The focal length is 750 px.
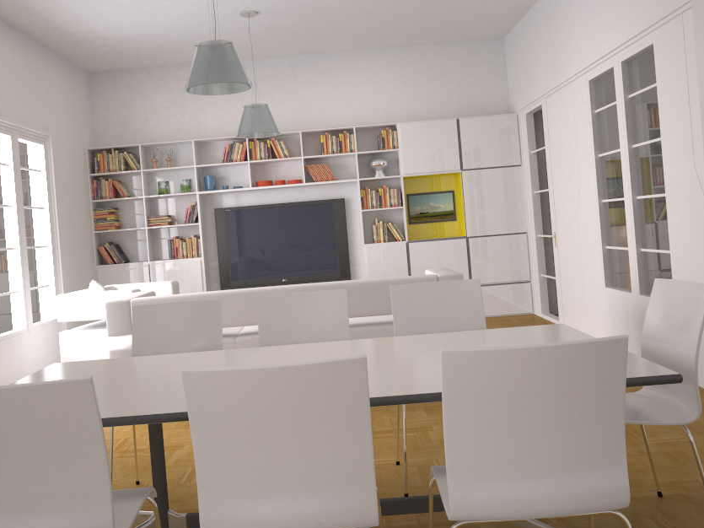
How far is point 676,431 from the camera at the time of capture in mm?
4183

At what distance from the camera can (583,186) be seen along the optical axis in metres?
7.07

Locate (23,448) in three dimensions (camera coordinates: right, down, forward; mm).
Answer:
(-849, 475, 1926)

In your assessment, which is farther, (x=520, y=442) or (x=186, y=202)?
(x=186, y=202)

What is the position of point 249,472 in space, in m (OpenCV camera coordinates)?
(-0.27, 0.54, 1.97)

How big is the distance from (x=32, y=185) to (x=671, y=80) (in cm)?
598

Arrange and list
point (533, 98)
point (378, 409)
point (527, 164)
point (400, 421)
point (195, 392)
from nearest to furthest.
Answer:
point (195, 392)
point (400, 421)
point (378, 409)
point (533, 98)
point (527, 164)

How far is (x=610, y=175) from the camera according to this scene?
21.2ft

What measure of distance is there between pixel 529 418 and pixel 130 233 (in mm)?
8246

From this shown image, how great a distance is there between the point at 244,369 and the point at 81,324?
7303 millimetres

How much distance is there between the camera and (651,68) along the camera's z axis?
5470mm

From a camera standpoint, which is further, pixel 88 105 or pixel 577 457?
pixel 88 105

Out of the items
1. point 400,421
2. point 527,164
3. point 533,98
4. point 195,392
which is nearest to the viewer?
point 195,392

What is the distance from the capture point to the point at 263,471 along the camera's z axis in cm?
197

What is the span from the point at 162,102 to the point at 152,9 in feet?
8.20

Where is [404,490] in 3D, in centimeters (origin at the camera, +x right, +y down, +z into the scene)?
(24, 106, 357)

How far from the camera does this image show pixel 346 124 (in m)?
9.54

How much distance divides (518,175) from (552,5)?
233 centimetres

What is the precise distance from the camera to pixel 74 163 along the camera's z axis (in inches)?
342

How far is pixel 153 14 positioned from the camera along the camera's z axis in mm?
7234

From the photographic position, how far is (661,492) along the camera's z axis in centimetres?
327

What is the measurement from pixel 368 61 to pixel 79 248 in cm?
426

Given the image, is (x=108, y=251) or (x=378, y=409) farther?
(x=108, y=251)
